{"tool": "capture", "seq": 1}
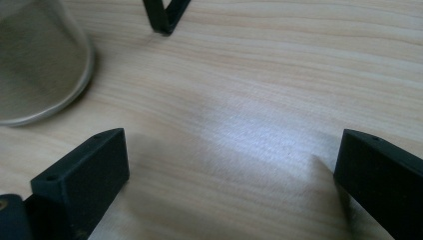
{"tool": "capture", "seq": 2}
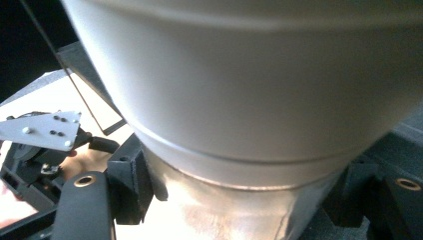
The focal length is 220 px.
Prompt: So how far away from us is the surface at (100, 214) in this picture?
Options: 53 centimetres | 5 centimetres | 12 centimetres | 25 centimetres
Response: 5 centimetres

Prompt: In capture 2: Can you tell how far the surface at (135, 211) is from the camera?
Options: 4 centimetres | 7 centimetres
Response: 7 centimetres

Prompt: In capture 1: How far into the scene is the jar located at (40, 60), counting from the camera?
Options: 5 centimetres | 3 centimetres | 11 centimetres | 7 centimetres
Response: 5 centimetres

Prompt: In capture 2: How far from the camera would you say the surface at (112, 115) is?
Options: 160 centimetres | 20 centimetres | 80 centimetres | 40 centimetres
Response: 40 centimetres

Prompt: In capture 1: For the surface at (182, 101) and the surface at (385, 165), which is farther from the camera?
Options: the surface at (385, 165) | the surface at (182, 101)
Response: the surface at (182, 101)

